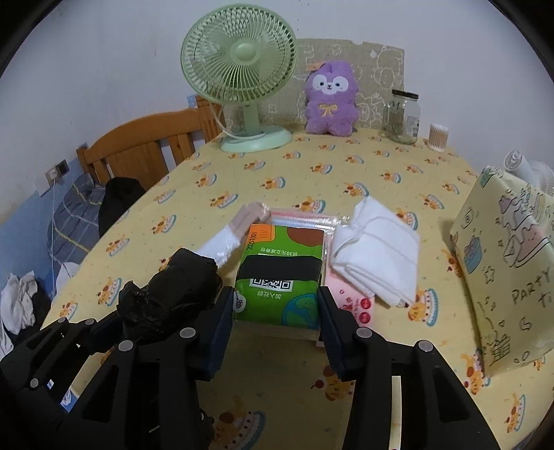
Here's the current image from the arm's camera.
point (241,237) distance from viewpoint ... 17.0 centimetres.
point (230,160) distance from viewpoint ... 39.1 centimetres.
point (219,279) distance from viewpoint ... 13.5 centimetres.
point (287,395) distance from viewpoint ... 10.6 centimetres.
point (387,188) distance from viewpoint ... 26.9 centimetres.
